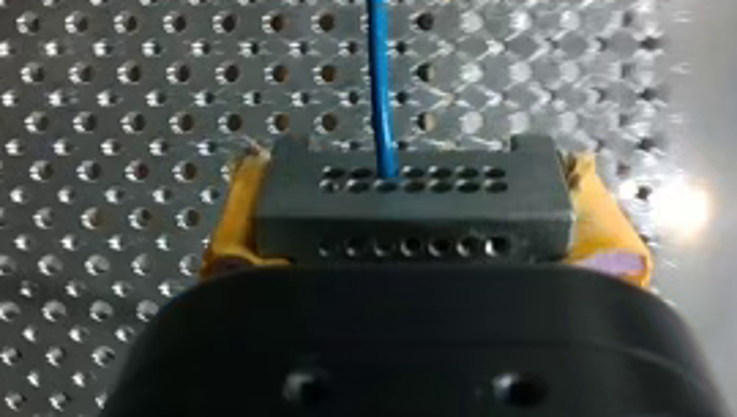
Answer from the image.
The spot at (x=1, y=312) appears at a camera distance of 35.6 cm.
A straight line from the spot at (x=39, y=268) to the spot at (x=585, y=77) would be 24.3 cm long.
From the lens, the spot at (x=585, y=77) is about 33.4 cm away.
The spot at (x=214, y=134) is at a depth of 34.3 cm.
The range from the camera to the spot at (x=91, y=12) is 34.0 cm.
Seen from the camera, the spot at (x=593, y=151) lies at a depth of 33.9 cm.
Measured in 3D, the distance from the spot at (x=91, y=12) to the spot at (x=1, y=312) is 13.4 cm.
Measured in 3D, the distance from the spot at (x=593, y=151) to the spot at (x=214, y=134) is 15.8 cm.
